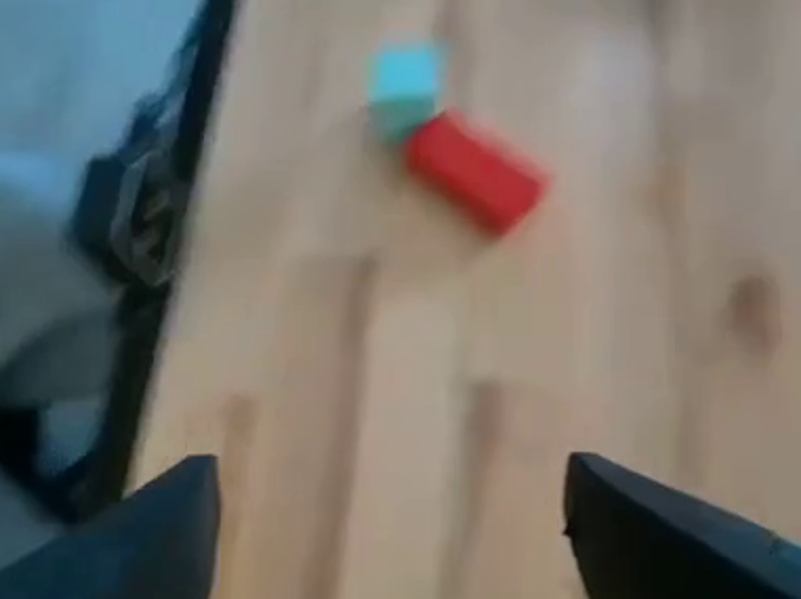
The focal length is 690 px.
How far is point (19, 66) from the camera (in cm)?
162.9
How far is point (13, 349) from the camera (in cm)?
50.2
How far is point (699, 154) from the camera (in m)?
0.302
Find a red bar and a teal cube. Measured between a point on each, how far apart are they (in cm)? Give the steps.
Red bar: pixel (476, 169), depth ≈ 30.2 cm
Teal cube: pixel (402, 80), depth ≈ 30.6 cm
Offset in the image plane ≈ 5.2 cm
Depth offset = 30.6 − 30.2 = 0.4 cm
Straight-line distance = √(offset in the image plane² + depth offset²) = √(5.2² + 0.4²) = 5.2 cm
